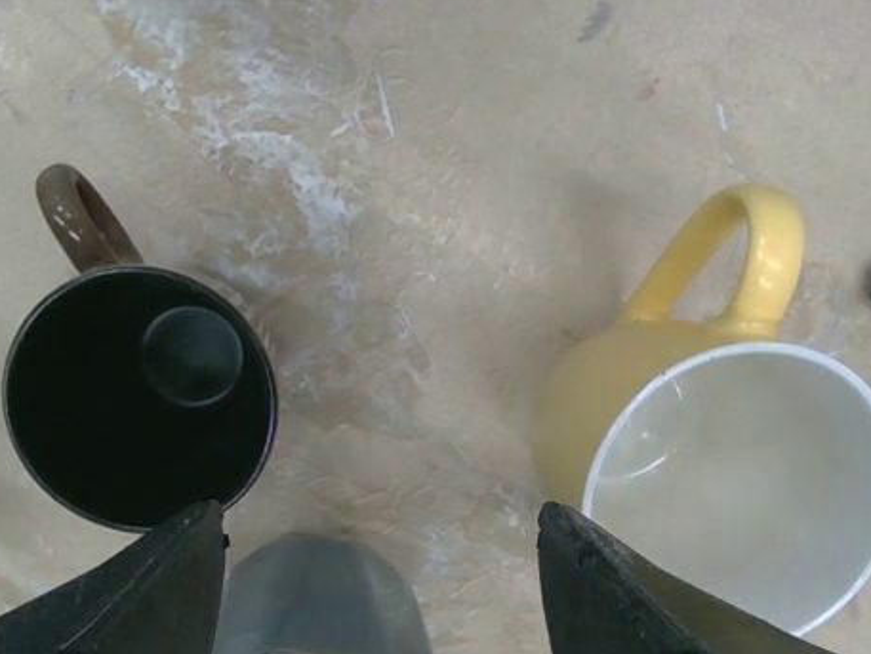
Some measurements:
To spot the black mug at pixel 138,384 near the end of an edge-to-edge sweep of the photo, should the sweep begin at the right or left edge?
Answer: right
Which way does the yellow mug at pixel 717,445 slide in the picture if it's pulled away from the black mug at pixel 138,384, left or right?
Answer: right
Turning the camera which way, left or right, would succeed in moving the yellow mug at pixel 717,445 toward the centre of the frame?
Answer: right
